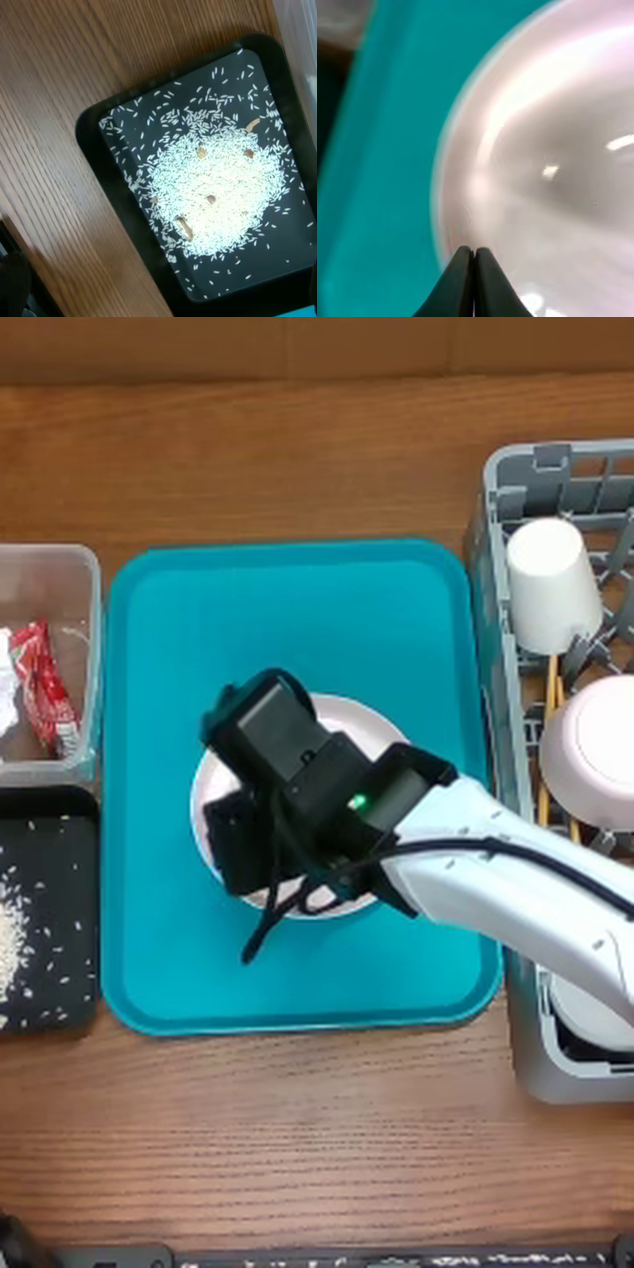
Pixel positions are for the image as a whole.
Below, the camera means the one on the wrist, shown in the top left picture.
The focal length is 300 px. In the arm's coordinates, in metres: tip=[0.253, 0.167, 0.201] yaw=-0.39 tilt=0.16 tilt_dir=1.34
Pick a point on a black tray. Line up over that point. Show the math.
Black tray: pixel (115, 136)
Spot straight below the gripper: (176, 137)
Error right in the image ≈ -0.061 m
Error up in the image ≈ 0.000 m
Image right, in the arm's axes = (cos(yaw), sin(yaw)) = (cos(-0.39), sin(-0.39)) = (0.925, -0.380)
Image up, in the arm's axes = (-sin(yaw), cos(yaw)) = (0.380, 0.925)
Move = error right × image right + error up × image up = -0.061 × (0.925, -0.380) + 0.000 × (0.380, 0.925) = (-0.056, 0.023) m
Target = tip + move = (0.253, 0.167) + (-0.056, 0.023) = (0.197, 0.190) m
Length of the move = √((-0.056)² + 0.023²) = 0.061 m
Lined up before the move (within 0.02 m)? 0.061 ≥ 0.02, so no
